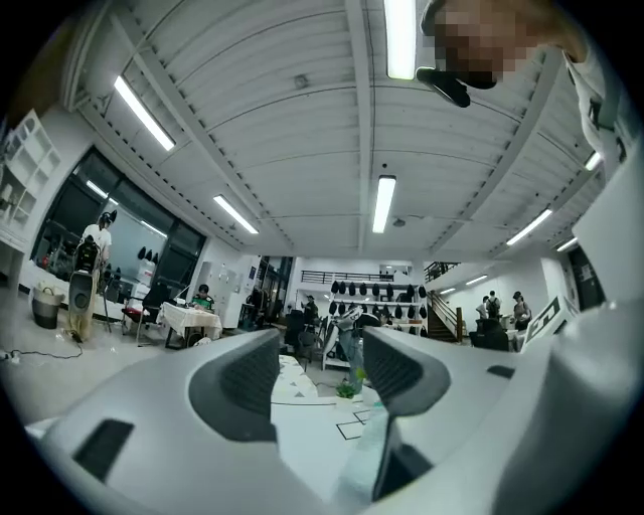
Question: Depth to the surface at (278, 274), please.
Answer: 184.0 in

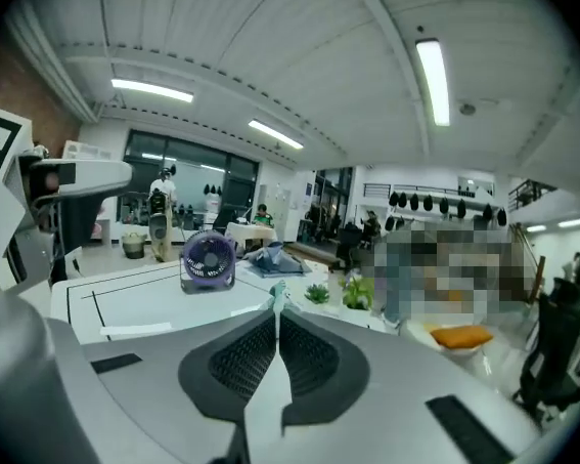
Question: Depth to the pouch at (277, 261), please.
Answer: 41.3 in

